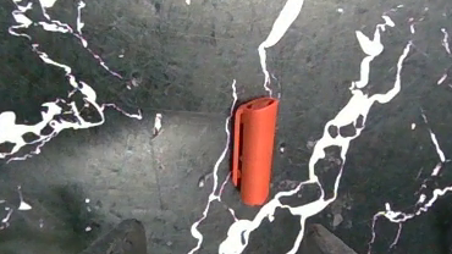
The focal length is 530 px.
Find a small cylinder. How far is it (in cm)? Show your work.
Position in the image: (259, 111)
Endpoints: (247, 203), (257, 99)
Span in the image = √((257 − 247)² + (203 − 99)²) = 104 px
Real span ≈ 4.0 cm
Depth = focal length × real span ÷ span in the image = 530 × 4.0 ÷ 104 = 20.4 cm
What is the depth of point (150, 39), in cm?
17.6
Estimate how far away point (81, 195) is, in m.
0.19
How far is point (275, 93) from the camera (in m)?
0.20
